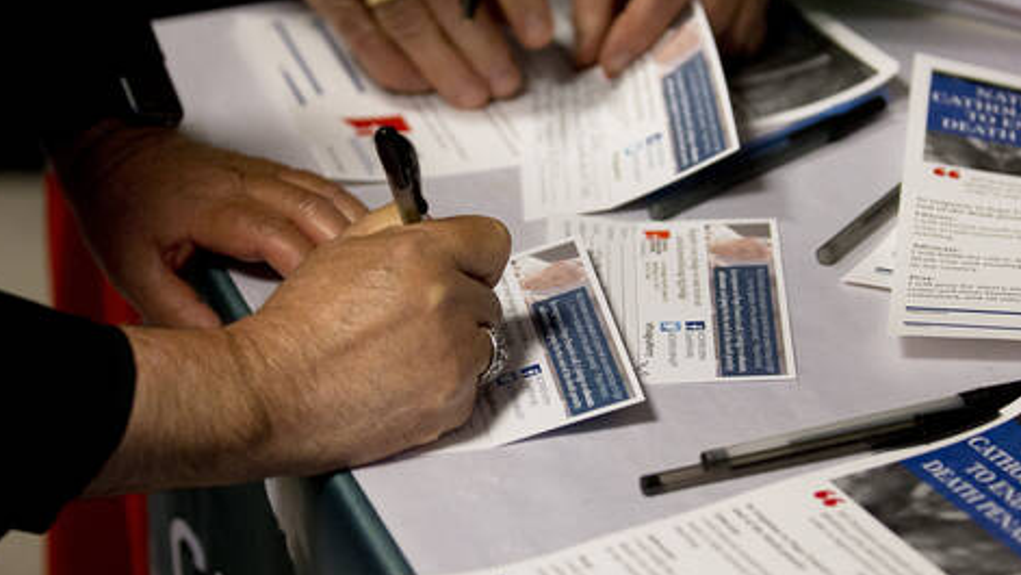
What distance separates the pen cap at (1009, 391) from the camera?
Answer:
0.739 meters
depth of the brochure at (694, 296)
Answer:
0.799 meters
